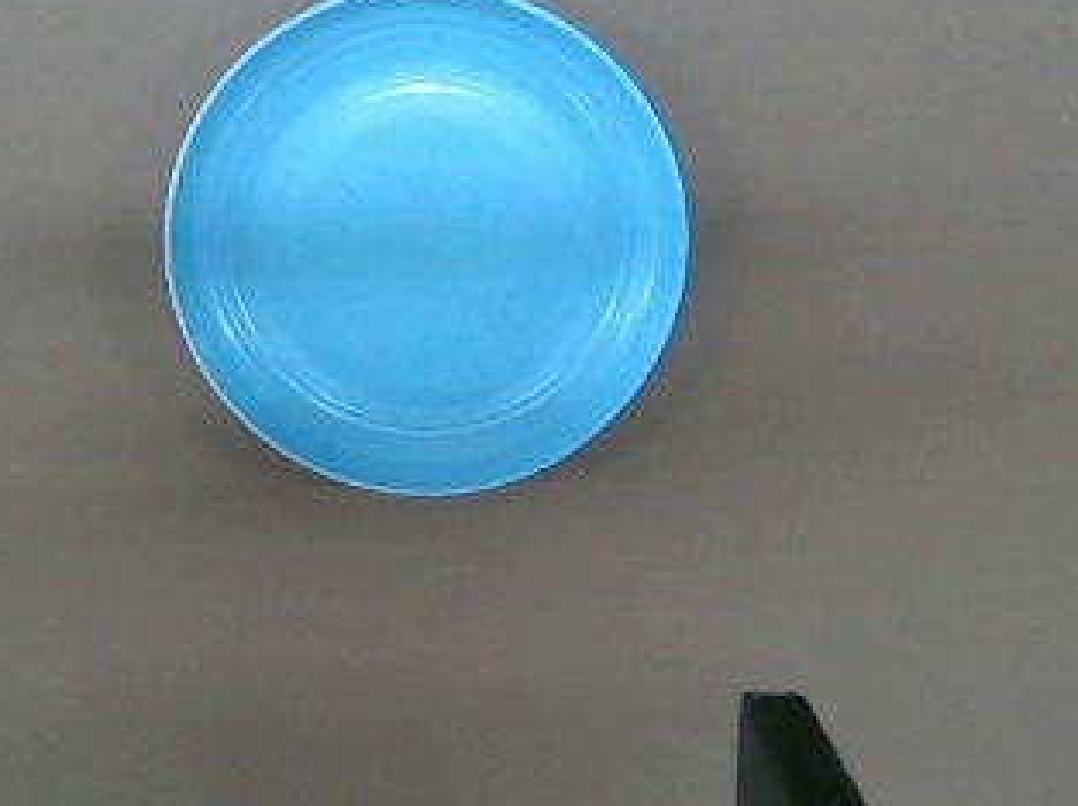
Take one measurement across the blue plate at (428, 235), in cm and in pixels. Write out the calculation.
True size ≈ 19.6 cm
Edges: (167, 239), (687, 239)
Size in pixels = 687 − 167 = 520 px
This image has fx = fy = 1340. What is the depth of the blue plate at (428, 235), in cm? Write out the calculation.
Depth = focal length × true size / size in pixels = 1340 × 19.6 / 520 = 50.5 cm
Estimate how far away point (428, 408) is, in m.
0.533
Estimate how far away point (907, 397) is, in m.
0.543
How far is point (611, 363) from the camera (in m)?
0.520
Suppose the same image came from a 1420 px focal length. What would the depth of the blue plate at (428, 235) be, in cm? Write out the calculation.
Depth = focal length × true size / size in pixels = 1420 × 19.6 / 520 = 53.5 cm
